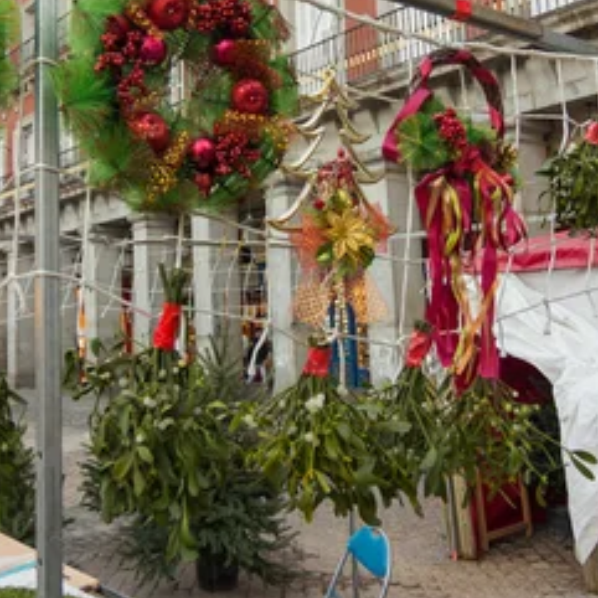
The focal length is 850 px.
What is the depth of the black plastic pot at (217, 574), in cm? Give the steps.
Edge pixels: (196, 571), (239, 571)
True size ≈ 33.5 cm
Size in pixels = 239 - 196 = 43 px
Depth = focal length · true size / size in pixels = 850 · 33.5 / 43 = 662.2 cm
